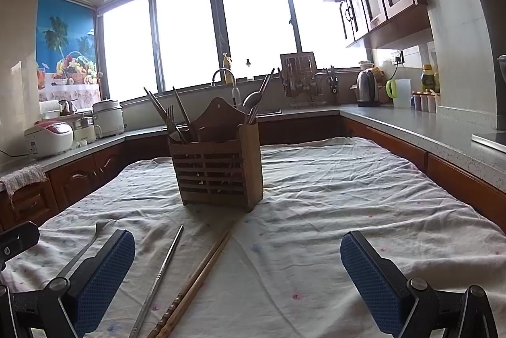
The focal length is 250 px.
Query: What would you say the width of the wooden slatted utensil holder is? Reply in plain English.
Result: The estimated width of the wooden slatted utensil holder is 15.7 centimeters.
